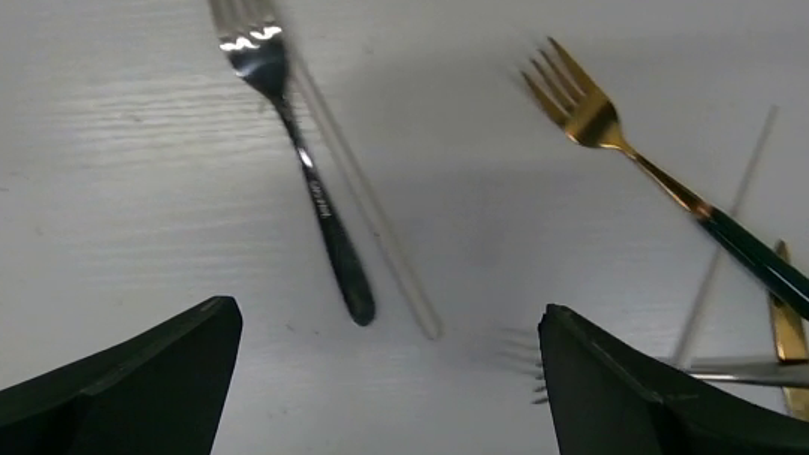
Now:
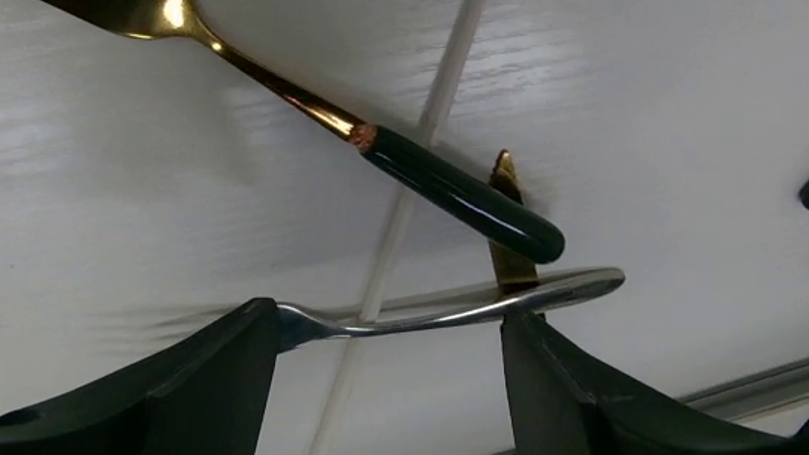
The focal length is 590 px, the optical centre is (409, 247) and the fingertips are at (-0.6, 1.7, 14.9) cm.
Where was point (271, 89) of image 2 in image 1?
[655, 178]
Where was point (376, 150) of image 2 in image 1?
[710, 219]
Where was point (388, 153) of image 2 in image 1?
[717, 220]
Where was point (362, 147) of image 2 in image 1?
[701, 218]
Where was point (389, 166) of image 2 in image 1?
[716, 230]
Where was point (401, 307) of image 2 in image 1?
[703, 368]
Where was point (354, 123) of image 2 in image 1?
[698, 202]
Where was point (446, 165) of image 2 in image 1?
[750, 236]
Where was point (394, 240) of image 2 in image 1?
[704, 307]
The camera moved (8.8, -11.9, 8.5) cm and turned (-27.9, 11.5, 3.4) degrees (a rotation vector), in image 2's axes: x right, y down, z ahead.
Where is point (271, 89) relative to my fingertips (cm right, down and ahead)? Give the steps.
Match in image 1: (655, 178)
Lens distortion: small
Without the rotation = (655, 178) rotated by (27.9, -11.5, -3.4) degrees = (544, -157)
Disparity in x = 544 - 271 = 273 px
Pixels from centre = 544 - 409 = 135 px
Depth = (focal length * move right - pixels from centre * move ahead) / disparity = (590 * 8.8 - 135 * 8.5) / 273 = (5192 - 1147.5) / 273 = 4044.5 / 273 = 14.8 cm
Right of the camera = (x - centre x) * depth / focal length = (271 - 409) * 14.8 / 590 = -3.5 cm
Down from the camera = (y - centre y) * depth / focal length = (89 - 247) * 14.8 / 590 = -4.0 cm
Offset = (right, down, depth) - fingertips = (-3.5, -4.0, 14.8) - (-0.6, 1.7, 14.9) = (-2.9, -5.7, -0.1) cm
Would the fingertips close on that exact spot? no
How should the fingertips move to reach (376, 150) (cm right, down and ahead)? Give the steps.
Match in image 1: (710, 219)
Lens distortion: small
Without the rotation = (710, 219) rotated by (27.9, -11.5, -3.4) degrees = (595, -103)
Disparity in y = -103 - 150 = -253 px
Pixels from centre = -103 - 247 = -350 px
Depth = (focal length * move down - pixels from centre * move ahead) / disparity = (590 * (-11.9) - (-350) * 8.5) / (-253) = (-7021 - (-2975)) / (-253) = -4046 / (-253) = 16.0 cm
Right of the camera = (x - centre x) * depth / focal length = (376 - 409) * 16.0 / 590 = -0.9 cm
Down from the camera = (y - centre y) * depth / focal length = (150 - 247) * 16.0 / 590 = -2.6 cm
Offset = (right, down, depth) - fingertips = (-0.9, -2.6, 16.0) - (-0.6, 1.7, 14.9) = (-0.3, -4.3, 1.1) cm
Would the fingertips close on that exact spot? no
